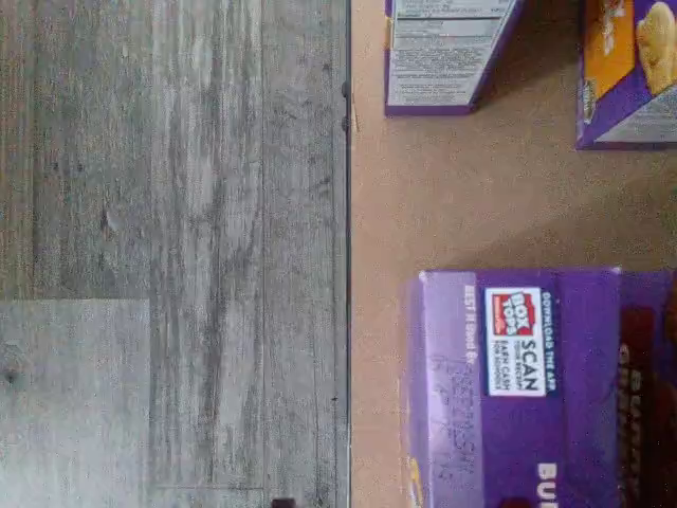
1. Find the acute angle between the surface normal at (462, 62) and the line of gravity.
90°
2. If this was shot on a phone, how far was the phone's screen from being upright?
84°
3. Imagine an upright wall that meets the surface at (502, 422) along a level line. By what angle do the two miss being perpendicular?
5°
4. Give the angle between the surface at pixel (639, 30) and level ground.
89°
